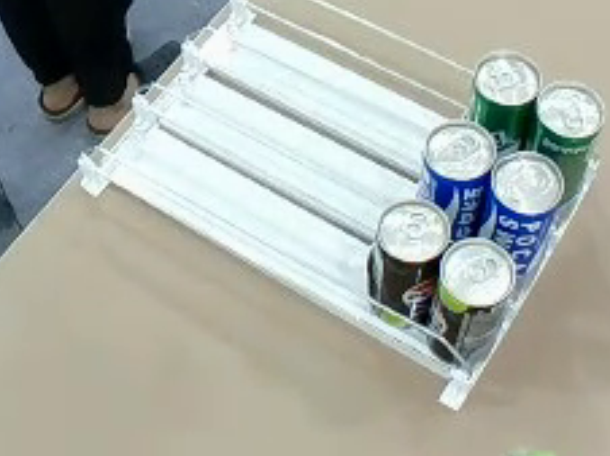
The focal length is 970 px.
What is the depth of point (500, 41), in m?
0.901
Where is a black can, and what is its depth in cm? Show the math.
Pixel: (414, 230)
Endpoints: (370, 253), (438, 270)
Size in pixels = √((438 - 370)² + (270 - 253)²) = 70 px
Physical size ≈ 4.9 cm
Distance = focal length × physical size / size in pixels = 970 × 4.9 / 70 = 67.9 cm
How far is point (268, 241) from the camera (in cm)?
80.6
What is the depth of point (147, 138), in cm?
87.0
